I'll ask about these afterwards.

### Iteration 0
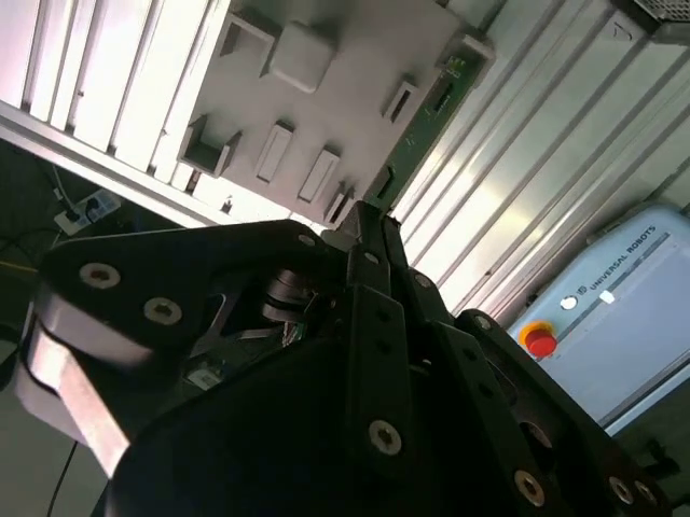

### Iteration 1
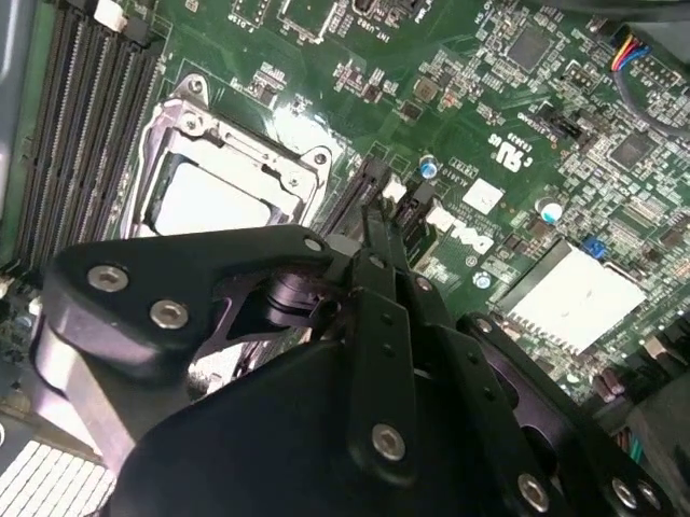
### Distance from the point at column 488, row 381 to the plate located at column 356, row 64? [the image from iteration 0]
33.0 centimetres

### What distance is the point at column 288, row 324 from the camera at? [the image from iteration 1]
10.9 centimetres

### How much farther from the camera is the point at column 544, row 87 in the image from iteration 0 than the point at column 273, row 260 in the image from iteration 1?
27.2 centimetres

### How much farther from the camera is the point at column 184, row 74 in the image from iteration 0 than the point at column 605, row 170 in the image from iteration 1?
20.1 centimetres

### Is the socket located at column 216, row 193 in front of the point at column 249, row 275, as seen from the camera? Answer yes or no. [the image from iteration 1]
no

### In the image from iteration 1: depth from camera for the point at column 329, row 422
7.0 centimetres

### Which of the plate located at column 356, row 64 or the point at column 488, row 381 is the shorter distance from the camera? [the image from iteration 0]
the point at column 488, row 381

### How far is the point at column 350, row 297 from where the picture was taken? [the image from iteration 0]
9.4 centimetres

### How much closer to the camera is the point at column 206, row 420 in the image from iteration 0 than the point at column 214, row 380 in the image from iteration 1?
18.7 centimetres

